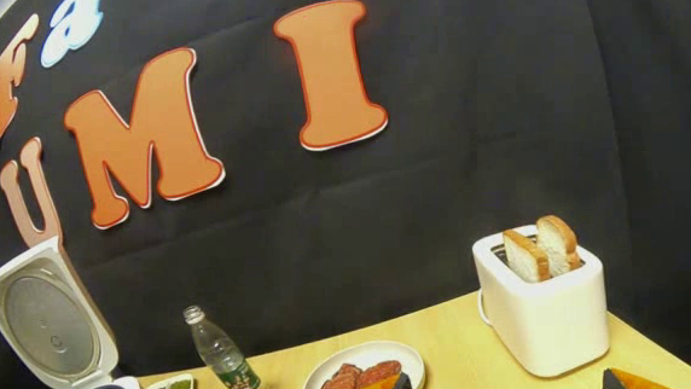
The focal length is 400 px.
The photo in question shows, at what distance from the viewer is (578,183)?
2.251ft

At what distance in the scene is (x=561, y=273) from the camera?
14.09 inches

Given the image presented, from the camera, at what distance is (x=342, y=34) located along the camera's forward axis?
663mm

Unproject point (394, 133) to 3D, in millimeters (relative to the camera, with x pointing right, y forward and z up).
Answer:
(85, 693, 124)

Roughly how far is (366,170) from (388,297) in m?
0.29

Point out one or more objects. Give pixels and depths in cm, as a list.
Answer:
- small bottle [221, 354]: 51.3 cm
- toaster [543, 309]: 33.5 cm

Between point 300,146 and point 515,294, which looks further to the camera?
point 300,146

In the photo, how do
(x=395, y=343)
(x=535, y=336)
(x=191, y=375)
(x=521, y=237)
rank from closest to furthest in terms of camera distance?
(x=535, y=336) → (x=521, y=237) → (x=395, y=343) → (x=191, y=375)

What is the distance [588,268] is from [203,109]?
68.2 centimetres

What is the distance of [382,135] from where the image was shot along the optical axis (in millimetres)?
695

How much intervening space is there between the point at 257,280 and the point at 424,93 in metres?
0.51

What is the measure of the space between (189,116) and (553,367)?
28.83 inches

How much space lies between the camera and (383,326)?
2.190 feet

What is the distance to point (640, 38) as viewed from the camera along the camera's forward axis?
1.706 feet

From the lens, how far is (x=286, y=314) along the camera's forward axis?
0.76 metres

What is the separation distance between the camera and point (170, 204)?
71.7 cm

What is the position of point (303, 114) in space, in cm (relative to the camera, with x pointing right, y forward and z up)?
(-8.3, 69.4, 16.1)
